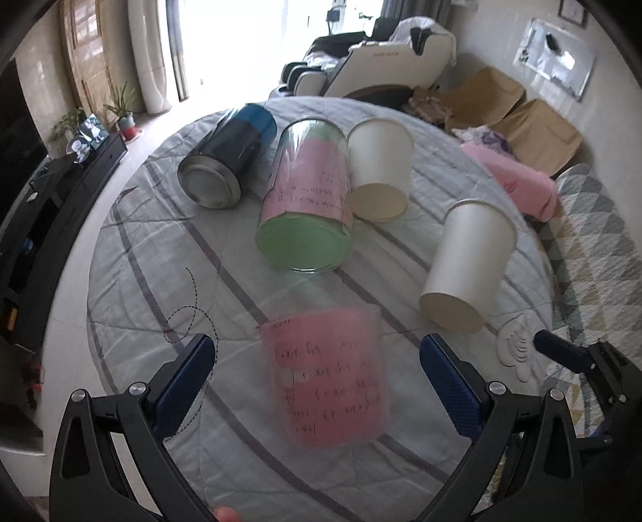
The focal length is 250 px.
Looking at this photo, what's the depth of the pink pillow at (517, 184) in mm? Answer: 657 millimetres.
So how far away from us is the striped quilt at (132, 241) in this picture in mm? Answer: 183 millimetres.
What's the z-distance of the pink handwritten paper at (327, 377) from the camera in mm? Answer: 99 millimetres.
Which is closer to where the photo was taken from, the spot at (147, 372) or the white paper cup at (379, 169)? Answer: The spot at (147, 372).
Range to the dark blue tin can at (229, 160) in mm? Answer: 177 millimetres.
